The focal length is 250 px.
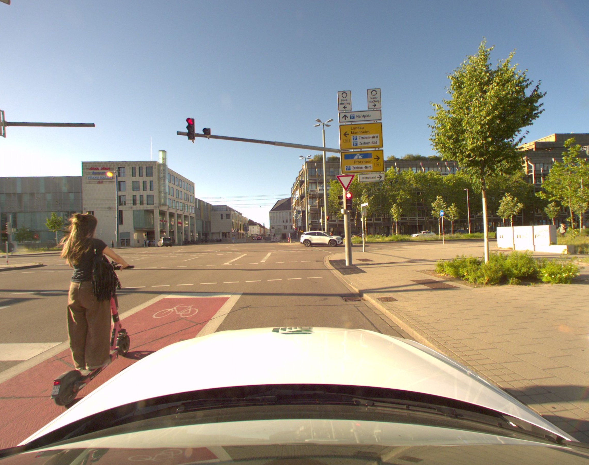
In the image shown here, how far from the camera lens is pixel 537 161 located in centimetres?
7154

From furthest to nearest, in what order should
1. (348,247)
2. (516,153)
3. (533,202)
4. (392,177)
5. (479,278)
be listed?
(533,202), (392,177), (348,247), (516,153), (479,278)

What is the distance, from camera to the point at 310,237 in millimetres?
25981

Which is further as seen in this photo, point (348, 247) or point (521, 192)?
point (521, 192)

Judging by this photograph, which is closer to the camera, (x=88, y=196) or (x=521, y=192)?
(x=88, y=196)

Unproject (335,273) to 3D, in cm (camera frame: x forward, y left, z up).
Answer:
(945, -153, -153)

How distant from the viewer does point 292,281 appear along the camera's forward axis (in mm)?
7994

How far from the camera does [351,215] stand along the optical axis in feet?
205

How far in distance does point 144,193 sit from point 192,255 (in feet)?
171

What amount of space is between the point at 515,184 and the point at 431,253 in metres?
68.0

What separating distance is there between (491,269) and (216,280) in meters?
7.79

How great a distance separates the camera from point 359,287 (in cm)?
665

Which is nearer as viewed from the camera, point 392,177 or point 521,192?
point 392,177

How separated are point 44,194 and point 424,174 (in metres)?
90.8

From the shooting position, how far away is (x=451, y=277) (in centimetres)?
730

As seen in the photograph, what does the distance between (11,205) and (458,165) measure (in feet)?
288

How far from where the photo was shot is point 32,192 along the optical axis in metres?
58.0

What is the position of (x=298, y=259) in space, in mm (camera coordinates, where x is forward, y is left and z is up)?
(14177, -187, -1544)

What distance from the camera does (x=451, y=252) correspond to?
1472 cm

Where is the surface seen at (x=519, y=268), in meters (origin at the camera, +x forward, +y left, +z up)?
(6.53, -5.77, -0.92)

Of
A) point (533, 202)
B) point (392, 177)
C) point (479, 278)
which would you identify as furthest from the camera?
point (533, 202)

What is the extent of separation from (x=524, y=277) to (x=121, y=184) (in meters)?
73.9

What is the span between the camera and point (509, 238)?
52.1 ft
